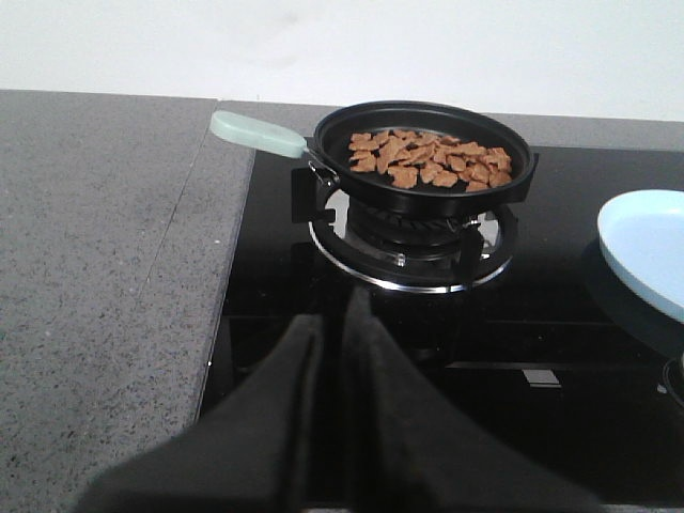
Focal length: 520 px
In this image, the depth of the frying pan at x=429, y=160 is roughly 41cm.
The spot at pixel x=295, y=335 is at a depth of 11cm.
The spot at pixel x=517, y=481 sits 6cm from the camera.
Depth-wise, of the spot at pixel x=496, y=136 and the spot at pixel x=221, y=165, the nearer is the spot at pixel x=496, y=136.
